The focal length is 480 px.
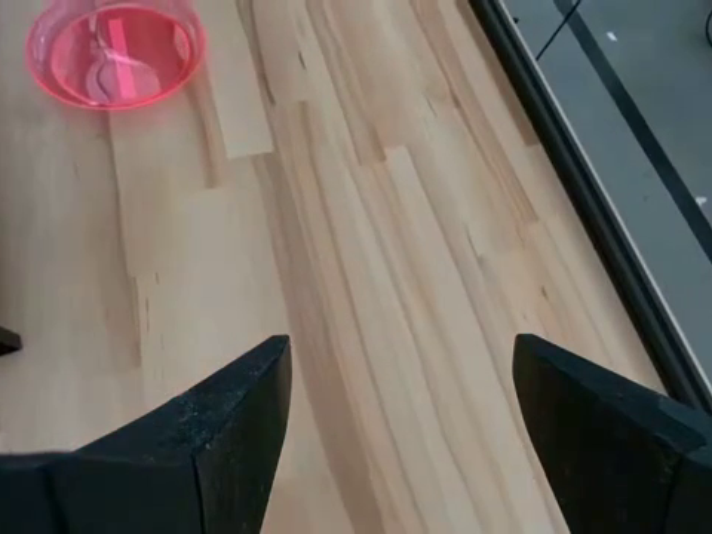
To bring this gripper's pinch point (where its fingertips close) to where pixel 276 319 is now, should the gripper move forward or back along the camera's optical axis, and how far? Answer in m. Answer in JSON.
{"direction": "forward", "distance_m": 0.261}

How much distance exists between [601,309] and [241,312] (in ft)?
0.97

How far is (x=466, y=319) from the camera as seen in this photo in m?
0.39

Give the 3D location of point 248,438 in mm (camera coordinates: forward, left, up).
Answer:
(75, 17, -27)

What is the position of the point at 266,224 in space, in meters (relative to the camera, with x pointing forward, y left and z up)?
(0.400, 0.074, 0.035)

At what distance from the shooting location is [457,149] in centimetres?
45.1

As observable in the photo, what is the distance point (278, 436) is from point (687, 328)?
61.62 inches

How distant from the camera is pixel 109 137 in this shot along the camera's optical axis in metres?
0.42

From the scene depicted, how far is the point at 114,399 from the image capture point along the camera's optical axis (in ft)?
1.10

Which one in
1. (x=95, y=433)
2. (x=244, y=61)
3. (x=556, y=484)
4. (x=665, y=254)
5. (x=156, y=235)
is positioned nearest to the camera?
(x=556, y=484)

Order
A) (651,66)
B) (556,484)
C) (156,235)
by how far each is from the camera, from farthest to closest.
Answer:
(651,66) → (156,235) → (556,484)

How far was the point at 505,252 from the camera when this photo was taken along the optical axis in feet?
1.35

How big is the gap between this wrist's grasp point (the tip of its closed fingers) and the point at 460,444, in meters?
0.27

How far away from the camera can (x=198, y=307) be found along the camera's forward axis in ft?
1.21

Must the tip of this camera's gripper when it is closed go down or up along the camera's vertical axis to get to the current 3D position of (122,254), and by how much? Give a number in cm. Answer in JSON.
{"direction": "up", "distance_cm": 2.9}

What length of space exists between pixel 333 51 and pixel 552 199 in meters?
0.26

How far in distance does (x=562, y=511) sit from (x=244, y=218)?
0.35 meters

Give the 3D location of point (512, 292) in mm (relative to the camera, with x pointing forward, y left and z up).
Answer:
(398, -130, -22)

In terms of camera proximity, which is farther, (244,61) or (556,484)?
(244,61)

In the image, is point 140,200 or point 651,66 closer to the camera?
point 140,200

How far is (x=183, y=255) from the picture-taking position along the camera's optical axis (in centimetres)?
38.3

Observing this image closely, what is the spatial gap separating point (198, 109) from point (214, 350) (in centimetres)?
22.6

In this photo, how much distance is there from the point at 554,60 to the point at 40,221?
1755 mm

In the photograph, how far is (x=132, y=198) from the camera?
15.69 inches

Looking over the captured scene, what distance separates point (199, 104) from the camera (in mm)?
443

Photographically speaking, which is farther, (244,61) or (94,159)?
(244,61)

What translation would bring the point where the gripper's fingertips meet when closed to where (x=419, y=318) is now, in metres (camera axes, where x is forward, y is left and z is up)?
(0.273, -0.038, -0.021)
